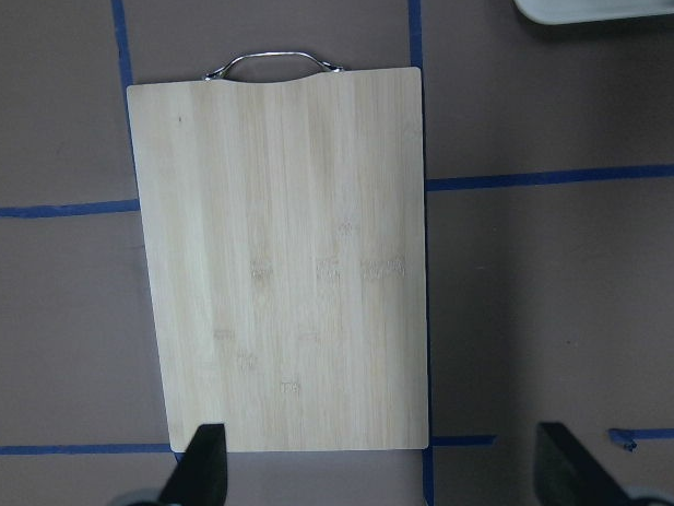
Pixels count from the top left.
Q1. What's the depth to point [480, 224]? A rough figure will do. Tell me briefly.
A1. Maybe 428 millimeters.

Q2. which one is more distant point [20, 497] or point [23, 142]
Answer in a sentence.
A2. Point [20, 497] is the more distant one.

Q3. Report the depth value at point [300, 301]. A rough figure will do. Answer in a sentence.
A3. Point [300, 301] sits about 445 millimeters away.

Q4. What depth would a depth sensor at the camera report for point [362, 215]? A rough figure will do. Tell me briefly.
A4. Maybe 427 millimeters.

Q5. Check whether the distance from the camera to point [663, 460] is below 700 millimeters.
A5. Yes

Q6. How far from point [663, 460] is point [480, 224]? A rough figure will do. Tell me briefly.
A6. About 280 millimeters apart.

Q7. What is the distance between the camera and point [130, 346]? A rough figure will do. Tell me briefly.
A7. Approximately 474 millimeters.

